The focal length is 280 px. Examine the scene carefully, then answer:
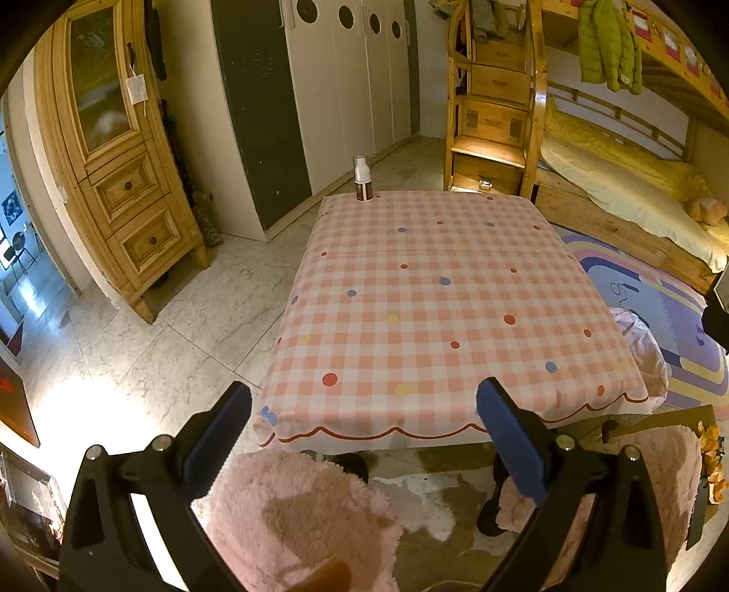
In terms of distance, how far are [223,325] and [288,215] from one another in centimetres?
65.9

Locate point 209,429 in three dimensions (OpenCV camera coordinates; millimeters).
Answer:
(-49, 39, 74)

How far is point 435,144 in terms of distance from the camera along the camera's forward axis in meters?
2.240

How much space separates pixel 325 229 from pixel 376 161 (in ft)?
5.619

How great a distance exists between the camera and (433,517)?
0.483 m

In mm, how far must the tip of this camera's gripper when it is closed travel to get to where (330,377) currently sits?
152

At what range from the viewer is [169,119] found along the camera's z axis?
87.1 cm

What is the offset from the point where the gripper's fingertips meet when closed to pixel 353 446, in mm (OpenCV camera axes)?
(-9, 98, 115)

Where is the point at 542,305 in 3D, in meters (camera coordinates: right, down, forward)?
(0.234, -0.003, 0.313)

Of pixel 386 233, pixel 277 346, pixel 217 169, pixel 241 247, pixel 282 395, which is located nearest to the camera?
pixel 282 395

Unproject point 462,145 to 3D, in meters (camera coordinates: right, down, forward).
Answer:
(0.549, -0.898, 1.299)

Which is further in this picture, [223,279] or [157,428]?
[223,279]

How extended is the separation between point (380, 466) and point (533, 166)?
4.720 ft

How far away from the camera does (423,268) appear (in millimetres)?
376

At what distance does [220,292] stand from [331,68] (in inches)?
50.86

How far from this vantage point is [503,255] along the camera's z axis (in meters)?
0.388

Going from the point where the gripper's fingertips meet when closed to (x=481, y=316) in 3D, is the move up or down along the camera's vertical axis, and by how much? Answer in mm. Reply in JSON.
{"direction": "up", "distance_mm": 25}

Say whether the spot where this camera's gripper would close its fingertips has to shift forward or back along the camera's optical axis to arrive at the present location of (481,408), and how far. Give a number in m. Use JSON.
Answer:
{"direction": "back", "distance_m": 0.027}

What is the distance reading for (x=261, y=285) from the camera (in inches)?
41.20

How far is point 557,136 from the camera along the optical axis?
4.555ft

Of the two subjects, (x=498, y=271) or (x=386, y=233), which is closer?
(x=498, y=271)

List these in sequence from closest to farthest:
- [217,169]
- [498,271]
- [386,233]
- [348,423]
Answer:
1. [348,423]
2. [498,271]
3. [386,233]
4. [217,169]

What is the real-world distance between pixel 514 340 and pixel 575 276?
0.636 feet

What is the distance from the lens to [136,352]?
0.852 metres

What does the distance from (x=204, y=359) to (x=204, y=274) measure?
1.624 feet

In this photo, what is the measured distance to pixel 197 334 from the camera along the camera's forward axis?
2.951 feet

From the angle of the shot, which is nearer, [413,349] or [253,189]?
[413,349]
